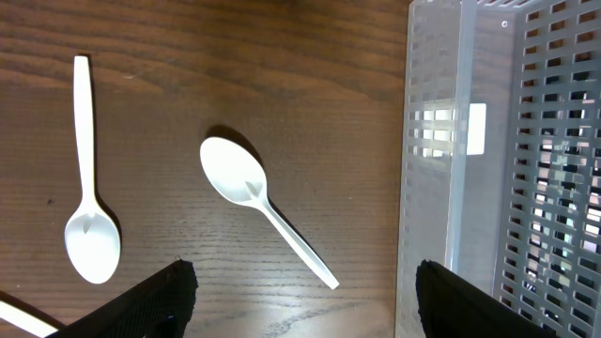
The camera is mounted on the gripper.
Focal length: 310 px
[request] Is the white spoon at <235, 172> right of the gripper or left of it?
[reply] Left, that's it.
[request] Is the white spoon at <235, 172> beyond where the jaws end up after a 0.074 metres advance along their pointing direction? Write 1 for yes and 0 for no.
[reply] 1
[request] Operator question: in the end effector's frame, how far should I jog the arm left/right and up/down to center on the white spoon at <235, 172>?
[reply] Shift 0.051 metres to the left and 0.033 metres down.
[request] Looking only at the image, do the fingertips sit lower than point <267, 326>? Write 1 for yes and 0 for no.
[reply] 0.
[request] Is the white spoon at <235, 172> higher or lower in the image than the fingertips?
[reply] In the image, the white spoon at <235, 172> appears higher than the fingertips.
